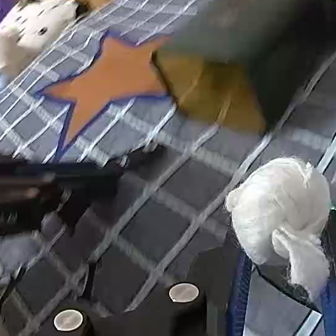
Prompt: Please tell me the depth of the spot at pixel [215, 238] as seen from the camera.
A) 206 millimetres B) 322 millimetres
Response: A) 206 millimetres

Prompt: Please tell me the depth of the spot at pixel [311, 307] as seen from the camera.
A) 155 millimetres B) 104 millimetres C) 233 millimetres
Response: A) 155 millimetres

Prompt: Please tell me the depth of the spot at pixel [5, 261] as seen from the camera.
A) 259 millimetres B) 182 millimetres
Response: A) 259 millimetres

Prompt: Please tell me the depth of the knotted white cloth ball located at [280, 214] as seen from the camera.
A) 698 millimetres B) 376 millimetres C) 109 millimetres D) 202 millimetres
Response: C) 109 millimetres

